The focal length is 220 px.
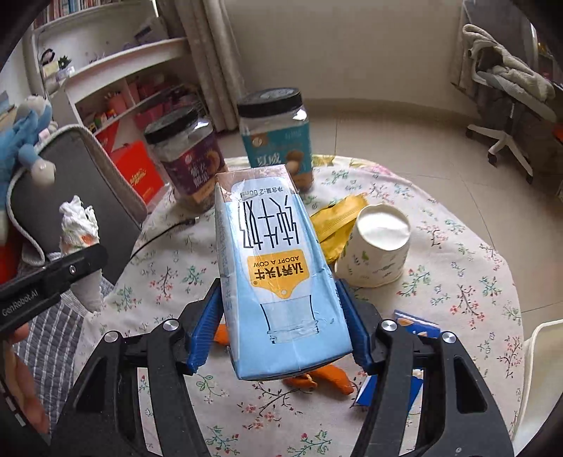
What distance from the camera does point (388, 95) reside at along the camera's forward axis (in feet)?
3.619

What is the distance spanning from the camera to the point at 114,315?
0.242 meters

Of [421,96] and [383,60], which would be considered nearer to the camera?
[383,60]

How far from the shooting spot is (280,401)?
0.159 metres

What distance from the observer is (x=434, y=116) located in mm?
1072

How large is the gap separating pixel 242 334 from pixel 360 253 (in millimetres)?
141

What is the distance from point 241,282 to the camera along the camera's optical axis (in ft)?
0.298

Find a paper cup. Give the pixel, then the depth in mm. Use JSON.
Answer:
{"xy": [378, 246], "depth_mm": 168}

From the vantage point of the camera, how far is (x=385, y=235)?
0.175 m

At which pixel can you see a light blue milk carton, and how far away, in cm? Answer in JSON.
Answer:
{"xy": [274, 274], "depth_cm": 9.5}

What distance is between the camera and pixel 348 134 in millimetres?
1029

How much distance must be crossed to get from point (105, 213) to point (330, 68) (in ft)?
4.634

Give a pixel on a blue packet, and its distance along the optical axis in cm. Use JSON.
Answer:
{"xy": [424, 329], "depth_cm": 16.0}

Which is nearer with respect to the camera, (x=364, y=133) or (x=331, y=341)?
(x=331, y=341)

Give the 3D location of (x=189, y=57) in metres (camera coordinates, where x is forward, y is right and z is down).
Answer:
(0.990, -0.608, -1.134)

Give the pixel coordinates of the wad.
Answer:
(79, 225)

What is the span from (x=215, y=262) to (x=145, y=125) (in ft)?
4.526

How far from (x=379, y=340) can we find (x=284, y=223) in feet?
0.231

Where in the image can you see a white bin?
(542, 355)

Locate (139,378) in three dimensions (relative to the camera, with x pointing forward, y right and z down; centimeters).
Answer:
(17.9, -17.8, 18.6)

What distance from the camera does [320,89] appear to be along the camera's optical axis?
1208 mm

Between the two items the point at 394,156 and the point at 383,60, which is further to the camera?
the point at 383,60
